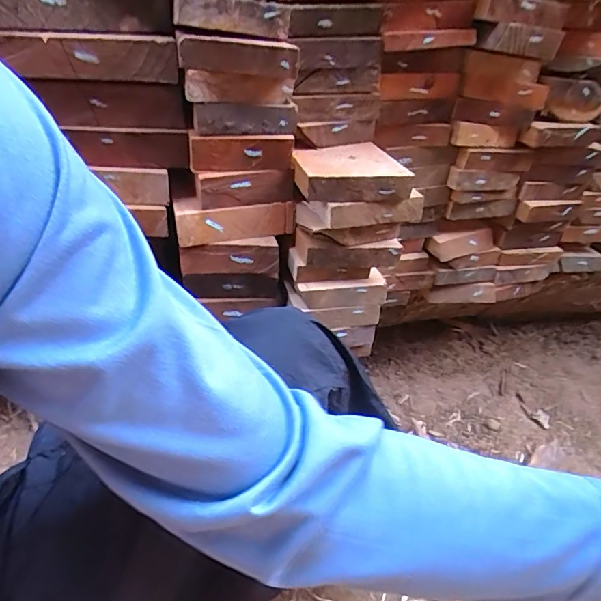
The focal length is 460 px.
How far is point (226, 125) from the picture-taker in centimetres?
51.1

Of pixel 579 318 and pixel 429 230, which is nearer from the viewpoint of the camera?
pixel 429 230

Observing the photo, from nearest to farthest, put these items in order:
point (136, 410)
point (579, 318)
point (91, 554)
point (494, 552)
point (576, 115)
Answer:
point (136, 410) < point (494, 552) < point (91, 554) < point (576, 115) < point (579, 318)

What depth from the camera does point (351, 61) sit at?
0.56m

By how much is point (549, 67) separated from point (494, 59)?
0.08 m

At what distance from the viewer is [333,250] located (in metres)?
0.57

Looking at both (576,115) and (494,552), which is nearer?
(494,552)

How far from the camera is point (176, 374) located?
8.16 inches

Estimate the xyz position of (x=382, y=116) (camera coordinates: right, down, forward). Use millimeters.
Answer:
(109, -247, 611)

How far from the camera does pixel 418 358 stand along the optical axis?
100.7cm

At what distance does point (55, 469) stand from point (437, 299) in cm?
64.3

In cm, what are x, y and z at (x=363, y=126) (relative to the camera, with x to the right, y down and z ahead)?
(8.3, -23.0, 60.1)

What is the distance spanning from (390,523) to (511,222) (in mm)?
659

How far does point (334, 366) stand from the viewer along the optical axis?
0.36 meters

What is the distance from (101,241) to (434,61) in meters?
0.56

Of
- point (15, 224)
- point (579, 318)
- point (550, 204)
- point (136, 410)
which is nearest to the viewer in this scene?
point (15, 224)

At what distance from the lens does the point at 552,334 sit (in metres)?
1.11

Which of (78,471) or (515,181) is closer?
(78,471)

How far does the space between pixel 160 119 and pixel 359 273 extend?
0.997ft

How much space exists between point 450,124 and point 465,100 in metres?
0.04

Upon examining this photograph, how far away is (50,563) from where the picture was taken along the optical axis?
31.6cm

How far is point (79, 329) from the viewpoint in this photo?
7.60 inches

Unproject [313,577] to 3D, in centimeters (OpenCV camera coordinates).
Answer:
(0.7, 15.1, 24.8)
